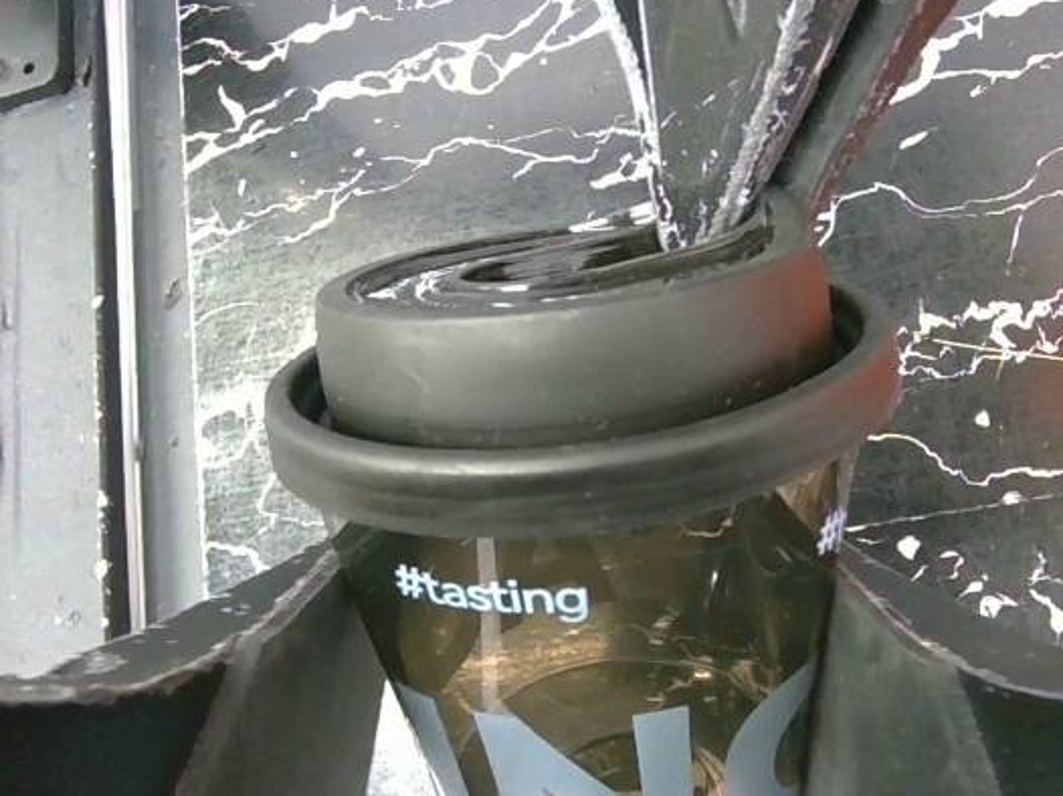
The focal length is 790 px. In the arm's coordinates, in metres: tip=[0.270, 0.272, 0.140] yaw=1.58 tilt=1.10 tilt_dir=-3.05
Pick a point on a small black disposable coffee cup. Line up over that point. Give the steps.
Small black disposable coffee cup: pixel (570, 447)
Spot straight below the gripper: (580, 519)
Offset right in the image ≈ 0.012 m
Offset up in the image ≈ 0.002 m
Image right, in the arm's axes = (cos(yaw), sin(yaw)) = (cos(1.58), sin(1.58)) = (-0.009, 1.000)
Image up, in the arm's axes = (-sin(yaw), cos(yaw)) = (-1.000, -0.009)
Move = offset right × image right + offset up × image up = 0.012 × (-0.009, 1.000) + 0.002 × (-1.000, -0.009) = (-0.002, 0.012) m
New position = tip + move = (0.270, 0.272) + (-0.002, 0.012) = (0.268, 0.284) m
Length of the move = √((-0.002)² + 0.012²) = 0.012 m
Lined up before the move (within 0.02 m)? 0.012 < 0.02, so yes
